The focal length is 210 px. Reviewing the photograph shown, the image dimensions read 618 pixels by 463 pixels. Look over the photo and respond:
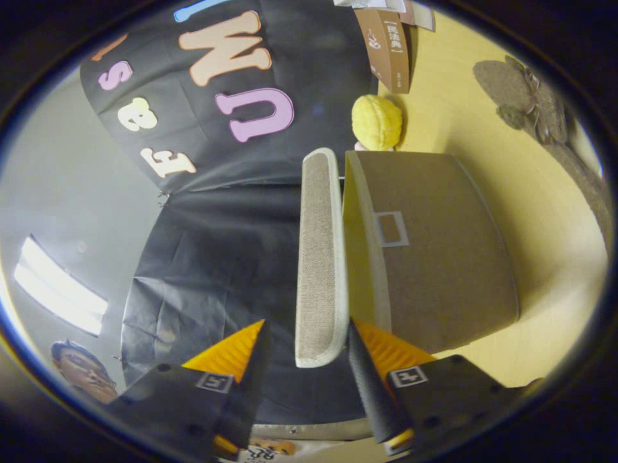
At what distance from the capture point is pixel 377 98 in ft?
1.203

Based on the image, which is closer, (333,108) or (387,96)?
(387,96)

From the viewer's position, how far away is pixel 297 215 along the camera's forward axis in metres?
1.020

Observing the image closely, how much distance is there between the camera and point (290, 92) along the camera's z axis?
26.00 inches

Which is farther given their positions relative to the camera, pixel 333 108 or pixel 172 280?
pixel 172 280

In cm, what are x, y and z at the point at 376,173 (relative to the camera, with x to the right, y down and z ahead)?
(7.0, -6.9, 20.6)

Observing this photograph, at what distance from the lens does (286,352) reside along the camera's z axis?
65.2 cm

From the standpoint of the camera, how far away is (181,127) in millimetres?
800

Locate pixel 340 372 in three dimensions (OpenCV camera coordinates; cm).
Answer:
(11.3, 57.7, 58.8)

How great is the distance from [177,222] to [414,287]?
4.505 feet

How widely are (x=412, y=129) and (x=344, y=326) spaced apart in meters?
0.437

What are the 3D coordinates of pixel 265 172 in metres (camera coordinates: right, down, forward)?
(-0.248, -0.389, 1.153)

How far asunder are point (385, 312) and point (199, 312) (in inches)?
36.61

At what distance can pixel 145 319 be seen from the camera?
79.8 cm

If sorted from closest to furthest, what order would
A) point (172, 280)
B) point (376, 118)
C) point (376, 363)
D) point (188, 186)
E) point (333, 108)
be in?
point (376, 363) → point (376, 118) → point (333, 108) → point (172, 280) → point (188, 186)

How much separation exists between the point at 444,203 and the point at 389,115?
31.5cm

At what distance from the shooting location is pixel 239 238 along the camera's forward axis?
99.6cm

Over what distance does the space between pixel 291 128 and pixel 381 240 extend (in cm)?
88.8

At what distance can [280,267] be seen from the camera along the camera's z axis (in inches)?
34.20

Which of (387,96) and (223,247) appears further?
(223,247)

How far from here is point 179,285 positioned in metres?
0.892

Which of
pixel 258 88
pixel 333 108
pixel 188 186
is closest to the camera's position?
pixel 258 88

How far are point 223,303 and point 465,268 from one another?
2.925ft
